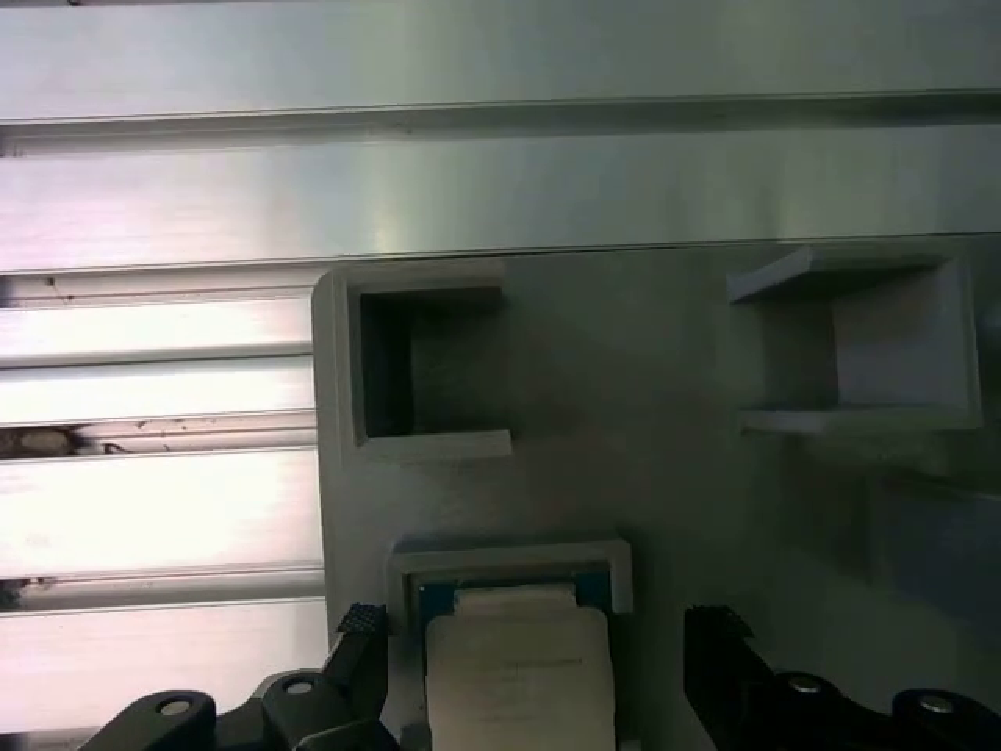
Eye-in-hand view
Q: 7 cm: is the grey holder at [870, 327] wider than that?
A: Nope
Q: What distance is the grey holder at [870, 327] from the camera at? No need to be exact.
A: ~14 cm
